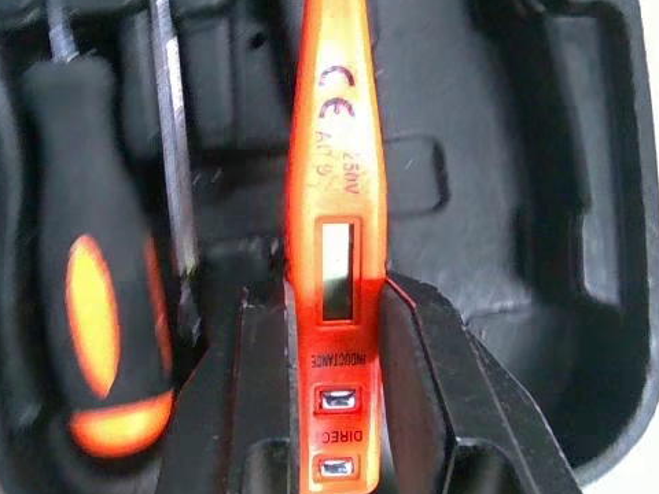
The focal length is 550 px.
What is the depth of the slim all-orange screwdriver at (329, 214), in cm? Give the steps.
Actual size ≈ 1.7 cm
Edge pixels: (286, 214), (387, 214)
Apparent size = 387 - 286 = 101 px
Distance = focal length · actual size / apparent size = 550 · 1.7 / 101 = 9.3 cm
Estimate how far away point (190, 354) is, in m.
0.12
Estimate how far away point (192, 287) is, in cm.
11.3
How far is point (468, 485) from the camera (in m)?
0.06
